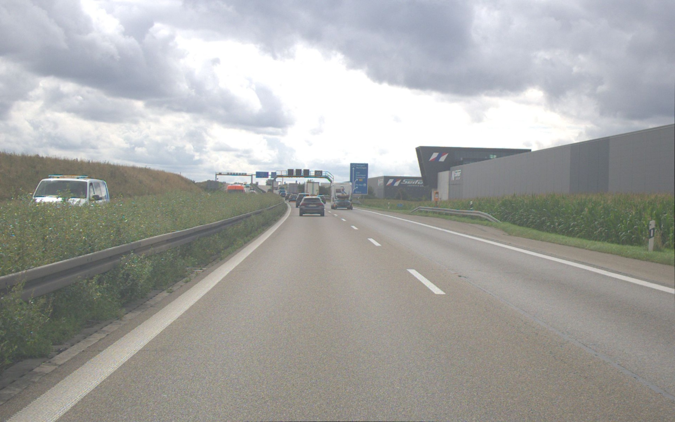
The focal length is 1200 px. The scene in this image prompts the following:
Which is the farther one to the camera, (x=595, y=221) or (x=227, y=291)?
(x=595, y=221)

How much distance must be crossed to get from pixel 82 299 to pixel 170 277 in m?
5.95

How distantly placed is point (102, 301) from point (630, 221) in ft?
126

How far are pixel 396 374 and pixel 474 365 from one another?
2.97 feet

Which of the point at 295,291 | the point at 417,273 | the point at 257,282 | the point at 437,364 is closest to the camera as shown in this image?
the point at 437,364

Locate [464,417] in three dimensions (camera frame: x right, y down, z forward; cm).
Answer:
(90, 146, 838)

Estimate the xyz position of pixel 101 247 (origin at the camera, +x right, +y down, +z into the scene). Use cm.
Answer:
(-292, 51, 1504)

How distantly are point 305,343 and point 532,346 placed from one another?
2343mm

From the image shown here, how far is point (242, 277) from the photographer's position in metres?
22.1

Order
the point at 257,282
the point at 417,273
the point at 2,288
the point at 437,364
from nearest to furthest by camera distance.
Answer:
the point at 2,288 → the point at 437,364 → the point at 257,282 → the point at 417,273

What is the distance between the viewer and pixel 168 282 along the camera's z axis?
64.4ft

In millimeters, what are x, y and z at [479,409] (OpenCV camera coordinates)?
(1042, 1458, 8711)

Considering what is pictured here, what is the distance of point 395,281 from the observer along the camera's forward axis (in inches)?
850

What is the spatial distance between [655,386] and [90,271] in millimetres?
7077

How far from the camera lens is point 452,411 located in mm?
8731

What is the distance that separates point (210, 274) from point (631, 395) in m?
14.7

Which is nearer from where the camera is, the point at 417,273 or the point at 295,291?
the point at 295,291

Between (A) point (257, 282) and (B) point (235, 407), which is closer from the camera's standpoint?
(B) point (235, 407)

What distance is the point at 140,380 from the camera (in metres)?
10.00

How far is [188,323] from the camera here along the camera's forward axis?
14434mm

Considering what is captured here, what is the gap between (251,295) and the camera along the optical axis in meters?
18.4

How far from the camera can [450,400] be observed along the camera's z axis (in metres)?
9.11

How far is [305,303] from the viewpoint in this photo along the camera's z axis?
56.2 feet
